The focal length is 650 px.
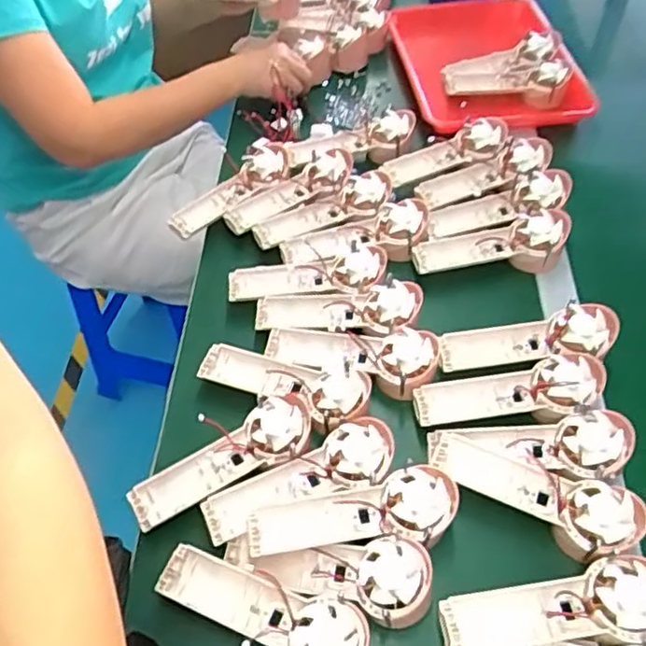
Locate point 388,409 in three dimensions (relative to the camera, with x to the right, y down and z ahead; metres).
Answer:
(0.067, 0.088, 0.661)

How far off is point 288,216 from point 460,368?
11.55 inches

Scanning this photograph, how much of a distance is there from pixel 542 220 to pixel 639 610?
0.420 metres

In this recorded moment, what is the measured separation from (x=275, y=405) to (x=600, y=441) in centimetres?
29.0

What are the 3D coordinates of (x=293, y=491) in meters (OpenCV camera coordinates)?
(-0.027, 0.152, 0.582)

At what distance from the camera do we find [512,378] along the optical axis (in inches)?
24.92

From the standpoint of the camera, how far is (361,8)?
3.511 ft

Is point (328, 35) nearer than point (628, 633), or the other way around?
point (628, 633)

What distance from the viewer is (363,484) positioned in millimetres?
564

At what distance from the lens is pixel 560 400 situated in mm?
609

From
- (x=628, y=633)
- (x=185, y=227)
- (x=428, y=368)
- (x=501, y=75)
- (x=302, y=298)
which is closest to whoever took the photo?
(x=628, y=633)

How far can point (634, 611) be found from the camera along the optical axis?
1.590ft

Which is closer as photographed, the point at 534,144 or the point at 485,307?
the point at 485,307

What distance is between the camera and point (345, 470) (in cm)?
56.9

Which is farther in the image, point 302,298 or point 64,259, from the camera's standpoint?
point 64,259

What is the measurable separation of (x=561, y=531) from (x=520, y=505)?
1.51 inches

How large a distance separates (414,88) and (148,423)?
37.41 inches

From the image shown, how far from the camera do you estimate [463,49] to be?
1.131 metres

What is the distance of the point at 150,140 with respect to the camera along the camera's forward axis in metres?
0.893

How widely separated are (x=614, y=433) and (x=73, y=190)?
2.766ft

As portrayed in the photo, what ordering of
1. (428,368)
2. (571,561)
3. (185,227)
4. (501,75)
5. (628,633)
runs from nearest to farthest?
(628,633), (571,561), (428,368), (185,227), (501,75)

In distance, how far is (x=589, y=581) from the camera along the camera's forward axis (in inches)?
20.03

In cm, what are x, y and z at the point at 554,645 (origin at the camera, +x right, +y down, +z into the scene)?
(17.4, 24.2, 48.4)
